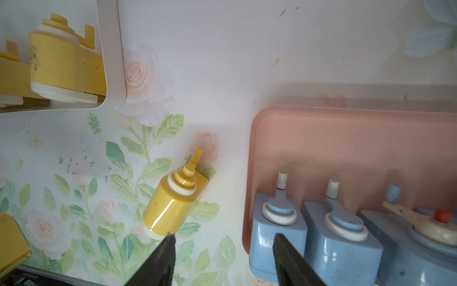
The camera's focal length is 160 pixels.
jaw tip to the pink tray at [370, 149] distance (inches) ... 8.5
